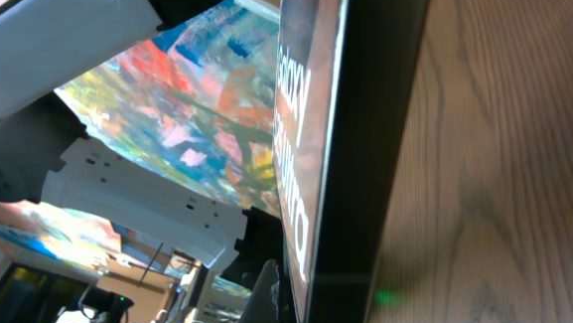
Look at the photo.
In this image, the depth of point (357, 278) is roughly 48mm.
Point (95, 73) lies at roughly 1063mm from the camera.
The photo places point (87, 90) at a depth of 1147mm.
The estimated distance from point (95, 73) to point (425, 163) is 1092mm.
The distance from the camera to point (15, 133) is 267mm.
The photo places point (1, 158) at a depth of 257mm.
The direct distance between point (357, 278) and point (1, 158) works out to 320mm.
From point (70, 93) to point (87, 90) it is 104mm.
